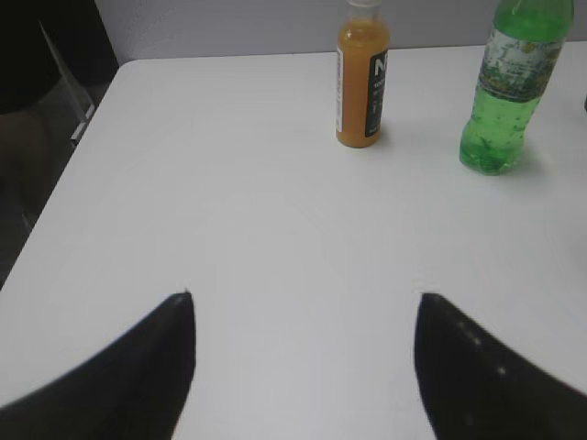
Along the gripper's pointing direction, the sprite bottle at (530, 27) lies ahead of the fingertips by 270 mm.
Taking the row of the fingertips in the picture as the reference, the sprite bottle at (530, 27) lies above it.
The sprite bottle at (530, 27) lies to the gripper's right.
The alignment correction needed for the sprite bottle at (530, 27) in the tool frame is 174 mm right and 80 mm up.
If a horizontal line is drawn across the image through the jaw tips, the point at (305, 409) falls below it.
